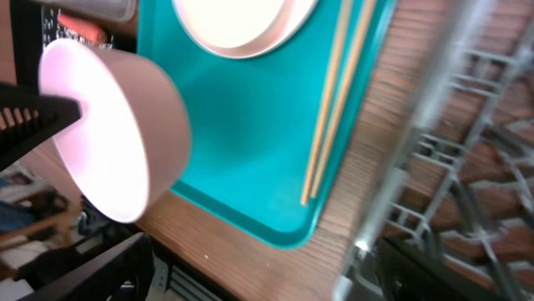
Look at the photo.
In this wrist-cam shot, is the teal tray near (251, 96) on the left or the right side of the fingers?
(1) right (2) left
2
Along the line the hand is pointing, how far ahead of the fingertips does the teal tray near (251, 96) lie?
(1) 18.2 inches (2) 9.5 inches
2
